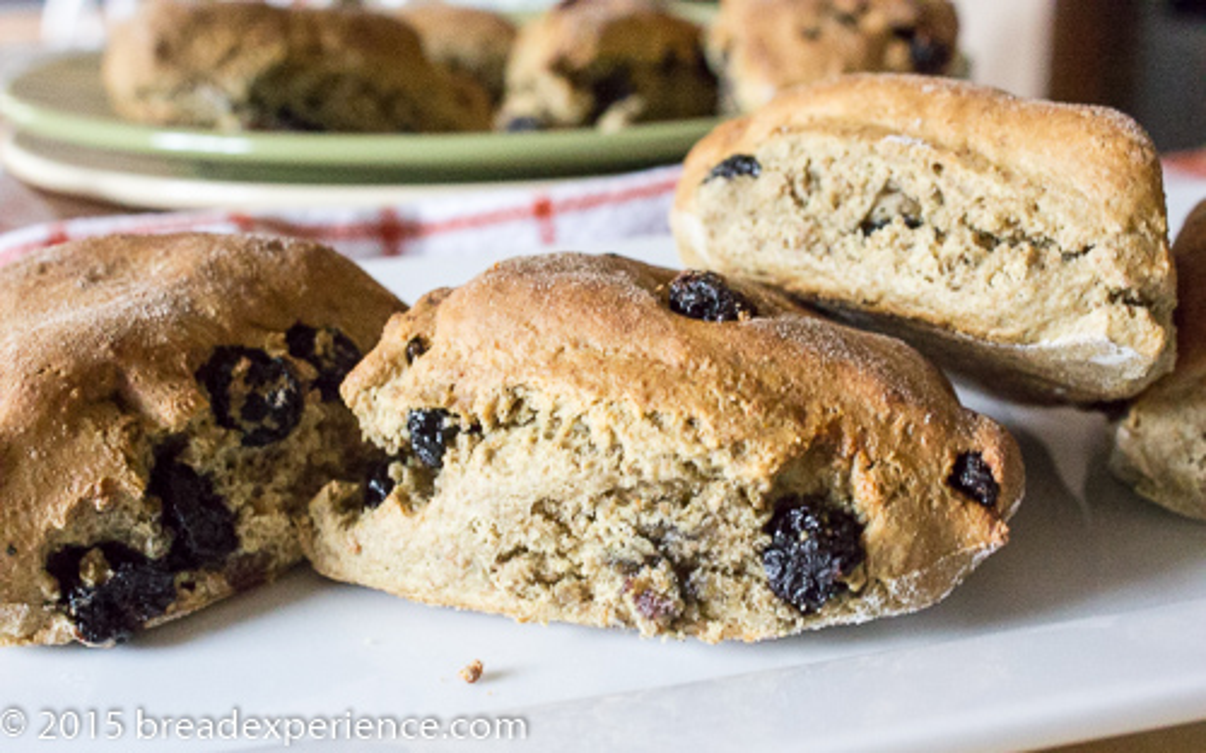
the dark dried fruit in scone located at (x=109, y=590) observed depth (inches) = 9.4
the sourdough einkorn scone located at (x=659, y=457) observed depth (inches) = 9.0
point (x=852, y=172) observed depth (inches) = 10.2
point (x=266, y=486) observed depth (inches) = 10.0
point (x=604, y=389) observed depth (inches) = 9.0
point (x=599, y=346) observed depth (inches) = 9.1
dist point (x=266, y=486) to the sourdough einkorn scone located at (x=659, y=457) (inches) = 2.3
